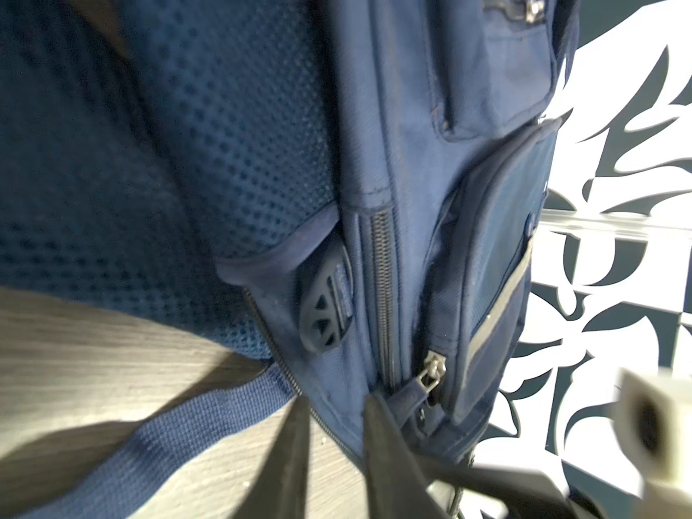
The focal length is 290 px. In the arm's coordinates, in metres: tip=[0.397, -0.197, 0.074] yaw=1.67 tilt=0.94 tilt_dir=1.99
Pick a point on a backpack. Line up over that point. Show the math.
Backpack: at (293, 238)
Where the gripper would land: (233, 357)
Gap right in the picture: about -0.013 m (measured in the arm's xy plane; from this camera angle, the point appears right of the landing spot)
Gap up in the picture: about 0.057 m
Picture right, in the arm's axes = (cos(yaw), sin(yaw)) = (cos(1.67), sin(1.67)) = (-0.099, 0.995)
Picture up, in the arm's axes = (-sin(yaw), cos(yaw)) = (-0.995, -0.099)
Move = gap right * picture right + gap up * picture up = -0.013 * (-0.099, 0.995) + 0.057 * (-0.995, -0.099) = (-0.055, -0.019) m
Target = tip + move = (0.397, -0.197) + (-0.055, -0.019) = (0.342, -0.216) m
Distance to move = sqrt((-0.055)^2 + (-0.019)^2) = 0.058 m
Lined up before moving (within 0.02 m)? 0.058 >= 0.02, so no
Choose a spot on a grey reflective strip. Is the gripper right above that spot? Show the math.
Grey reflective strip: at (495, 314)
Where the gripper would land: (233, 357)
Gap right in the picture: about 0.136 m
Gap up in the picture: about -0.007 m (measured in the arm's xy plane; from this camera angle, the point appears above the landing spot)
Picture right, in the arm's axes = (cos(yaw), sin(yaw)) = (cos(1.67), sin(1.67)) = (-0.099, 0.995)
Picture up, in the arm's axes = (-sin(yaw), cos(yaw)) = (-0.995, -0.099)
Move = gap right * picture right + gap up * picture up = 0.136 * (-0.099, 0.995) + (-0.007) * (-0.995, -0.099) = (-0.006, 0.136) m
Target = tip + move = (0.397, -0.197) + (-0.006, 0.136) = (0.391, -0.061) m
Distance to move = sqrt((-0.006)^2 + 0.136^2) = 0.136 m
Lined up (within 0.02 m)? 0.136 >= 0.02, so no
